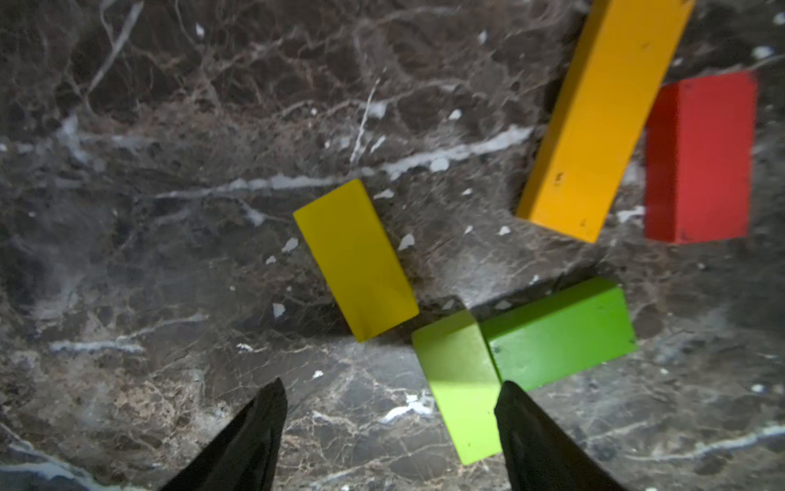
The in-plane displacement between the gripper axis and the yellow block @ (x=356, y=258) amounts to 12 millimetres left and 29 millimetres up.
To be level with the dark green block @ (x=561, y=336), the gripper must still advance 25 millimetres.
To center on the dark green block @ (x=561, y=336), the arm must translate right.
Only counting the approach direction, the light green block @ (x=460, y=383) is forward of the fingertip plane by 19 millimetres.
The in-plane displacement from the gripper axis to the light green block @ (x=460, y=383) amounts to 33 millimetres right and 21 millimetres down.
